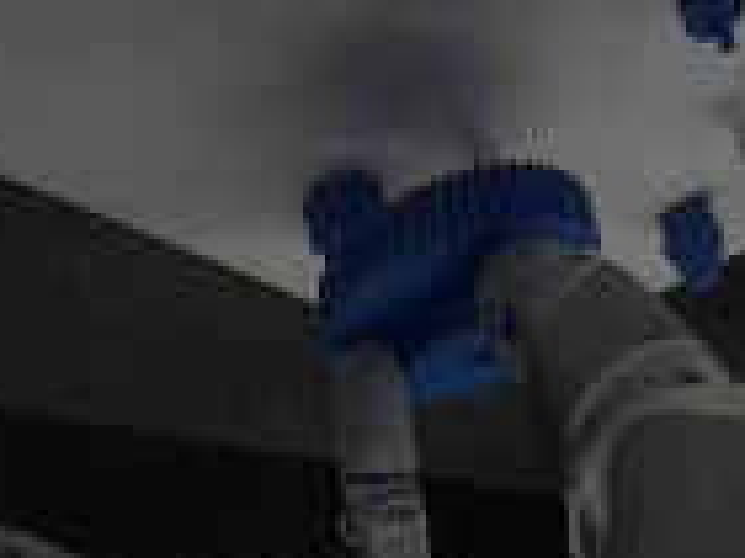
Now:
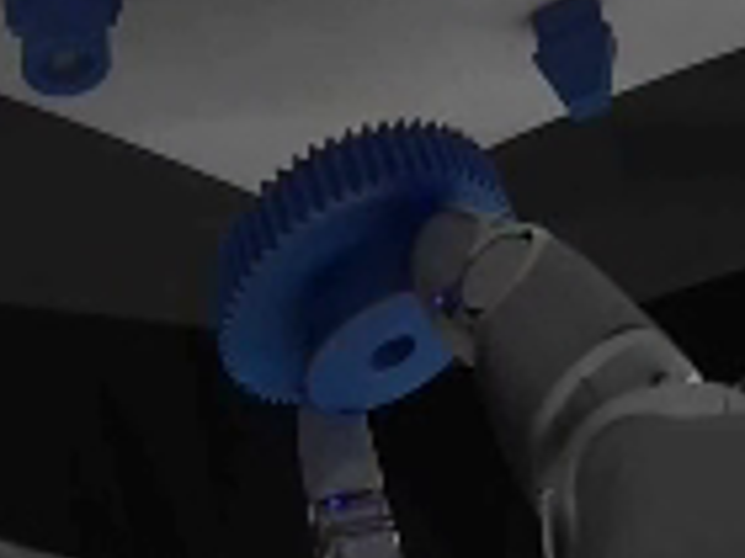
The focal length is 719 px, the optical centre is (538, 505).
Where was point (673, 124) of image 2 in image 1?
out of view
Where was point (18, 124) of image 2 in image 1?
[282, 308]
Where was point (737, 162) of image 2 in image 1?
out of view
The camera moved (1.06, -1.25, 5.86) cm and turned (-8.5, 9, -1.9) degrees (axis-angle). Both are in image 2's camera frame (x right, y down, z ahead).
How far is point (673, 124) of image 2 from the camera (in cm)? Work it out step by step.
In image 1: out of view, so can't triangulate
Depth ≈ 26.9 cm
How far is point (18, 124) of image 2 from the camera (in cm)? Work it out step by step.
In image 1: (282, 308)
Lens distortion: too large to triangulate
Depth ≈ 13.5 cm
